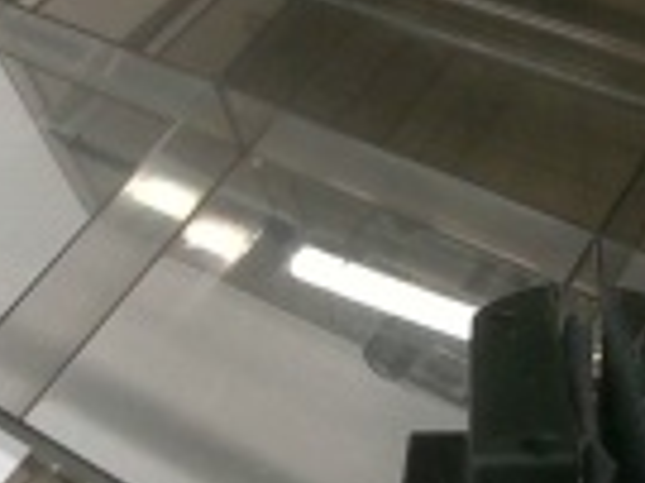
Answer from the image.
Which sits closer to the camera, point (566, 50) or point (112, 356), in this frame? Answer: point (566, 50)
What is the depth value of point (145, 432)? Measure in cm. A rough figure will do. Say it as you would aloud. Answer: twenty-five centimetres
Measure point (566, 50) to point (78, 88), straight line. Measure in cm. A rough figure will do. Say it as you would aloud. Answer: twelve centimetres
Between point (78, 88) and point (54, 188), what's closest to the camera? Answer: point (78, 88)
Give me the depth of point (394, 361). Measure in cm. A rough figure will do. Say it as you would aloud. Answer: twenty-four centimetres
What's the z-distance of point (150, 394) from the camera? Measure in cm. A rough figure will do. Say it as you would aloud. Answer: twenty-five centimetres
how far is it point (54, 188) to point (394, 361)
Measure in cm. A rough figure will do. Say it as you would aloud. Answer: twelve centimetres
